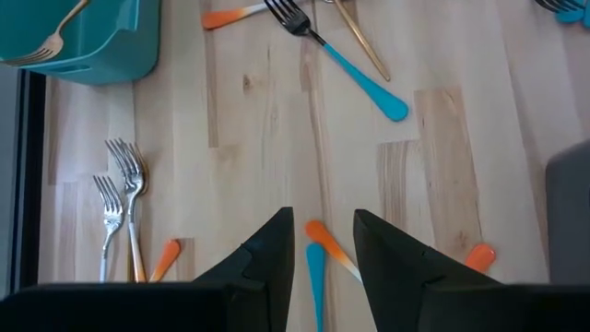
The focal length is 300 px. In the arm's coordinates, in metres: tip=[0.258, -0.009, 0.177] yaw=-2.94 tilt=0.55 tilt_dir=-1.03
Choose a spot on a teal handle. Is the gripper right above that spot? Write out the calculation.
Teal handle: at (392, 106)
Spot straight below the gripper: (348, 220)
Gap right in the image ~ 0.047 m
Gap up in the image ~ 0.110 m
Image right, in the arm's axes = (cos(yaw), sin(yaw)) = (cos(-2.94), sin(-2.94)) = (-0.980, -0.200)
Image up, in the arm's axes = (-sin(yaw), cos(yaw)) = (0.200, -0.980)
Move = gap right * image right + gap up * image up = 0.047 * (-0.980, -0.200) + 0.110 * (0.200, -0.980) = (-0.024, -0.117) m
Target = tip + move = (0.258, -0.009) + (-0.024, -0.117) = (0.234, -0.126) m
Length of the move = sqrt((-0.024)**2 + (-0.117)**2) = 0.119 m
Lined up (within 0.02 m)? 0.119 >= 0.02, so no
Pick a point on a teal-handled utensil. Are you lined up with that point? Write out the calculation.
Teal-handled utensil: at (316, 253)
Spot straight below the gripper: (348, 220)
Gap right in the image ~ -0.032 m
Gap up in the image ~ -0.031 m
Image right, in the arm's axes = (cos(yaw), sin(yaw)) = (cos(-2.94), sin(-2.94)) = (-0.980, -0.200)
Image up, in the arm's axes = (-sin(yaw), cos(yaw)) = (0.200, -0.980)
Move = gap right * image right + gap up * image up = -0.032 * (-0.980, -0.200) + (-0.031) * (0.200, -0.980) = (0.025, 0.037) m
Target = tip + move = (0.258, -0.009) + (0.025, 0.037) = (0.283, 0.028) m
Length of the move = sqrt(0.025**2 + 0.037**2) = 0.045 m
Lined up (within 0.02 m)? 0.045 >= 0.02, so no
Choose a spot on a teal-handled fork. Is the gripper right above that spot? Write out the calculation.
Teal-handled fork: at (293, 19)
Spot straight below the gripper: (348, 220)
Gap right in the image ~ -0.051 m
Gap up in the image ~ 0.217 m
Image right, in the arm's axes = (cos(yaw), sin(yaw)) = (cos(-2.94), sin(-2.94)) = (-0.980, -0.200)
Image up, in the arm's axes = (-sin(yaw), cos(yaw)) = (0.200, -0.980)
Move = gap right * image right + gap up * image up = -0.051 * (-0.980, -0.200) + 0.217 * (0.200, -0.980) = (0.093, -0.202) m
Target = tip + move = (0.258, -0.009) + (0.093, -0.202) = (0.351, -0.211) m
Length of the move = sqrt(0.093**2 + (-0.202)**2) = 0.222 m
Lined up (within 0.02 m)? 0.222 >= 0.02, so no
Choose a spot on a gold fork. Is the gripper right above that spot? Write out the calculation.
Gold fork: at (52, 46)
Spot straight below the gripper: (348, 220)
Gap right in the image ~ -0.309 m
Gap up in the image ~ 0.188 m
Image right, in the arm's axes = (cos(yaw), sin(yaw)) = (cos(-2.94), sin(-2.94)) = (-0.980, -0.200)
Image up, in the arm's axes = (-sin(yaw), cos(yaw)) = (0.200, -0.980)
Move = gap right * image right + gap up * image up = -0.309 * (-0.980, -0.200) + 0.188 * (0.200, -0.980) = (0.340, -0.122) m
Target = tip + move = (0.258, -0.009) + (0.340, -0.122) = (0.598, -0.131) m
Length of the move = sqrt(0.340**2 + (-0.122)**2) = 0.361 m
Lined up (within 0.02 m)? 0.361 >= 0.02, so no
